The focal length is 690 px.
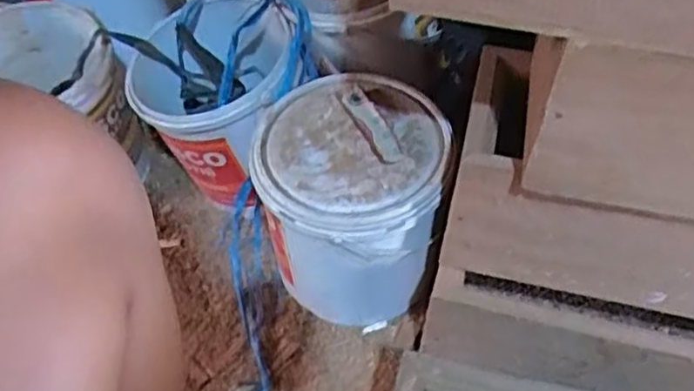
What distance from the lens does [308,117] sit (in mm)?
605

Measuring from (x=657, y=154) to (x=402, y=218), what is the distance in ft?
0.654

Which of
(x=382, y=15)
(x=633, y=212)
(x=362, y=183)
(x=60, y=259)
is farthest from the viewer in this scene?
(x=382, y=15)

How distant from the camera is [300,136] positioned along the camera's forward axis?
59.9cm

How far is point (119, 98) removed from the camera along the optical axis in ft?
2.469

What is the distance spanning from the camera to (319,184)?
57.3 centimetres

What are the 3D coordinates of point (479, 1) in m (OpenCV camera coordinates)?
(0.070, -0.103, 0.366)

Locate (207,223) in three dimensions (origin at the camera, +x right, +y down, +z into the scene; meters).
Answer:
(-0.157, 0.031, 0.784)

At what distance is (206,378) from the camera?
2.230 ft

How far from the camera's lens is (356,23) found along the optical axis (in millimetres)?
633

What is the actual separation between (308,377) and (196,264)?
0.191m

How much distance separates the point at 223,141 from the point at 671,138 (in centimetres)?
40.7

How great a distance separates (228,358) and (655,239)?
0.410 metres

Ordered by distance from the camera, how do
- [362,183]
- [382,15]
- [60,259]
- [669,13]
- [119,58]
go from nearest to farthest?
[60,259] → [669,13] → [362,183] → [382,15] → [119,58]

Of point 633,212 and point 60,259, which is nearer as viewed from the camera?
point 60,259

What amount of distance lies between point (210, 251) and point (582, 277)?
1.311 ft

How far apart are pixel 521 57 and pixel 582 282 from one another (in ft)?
0.623

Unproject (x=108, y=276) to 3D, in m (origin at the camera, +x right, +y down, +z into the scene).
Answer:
(-0.107, 0.036, 0.314)

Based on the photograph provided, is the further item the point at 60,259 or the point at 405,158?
the point at 405,158

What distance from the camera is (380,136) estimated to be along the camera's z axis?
0.581m

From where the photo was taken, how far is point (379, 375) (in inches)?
26.49

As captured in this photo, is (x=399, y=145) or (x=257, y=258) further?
(x=257, y=258)

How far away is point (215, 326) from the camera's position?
0.719m
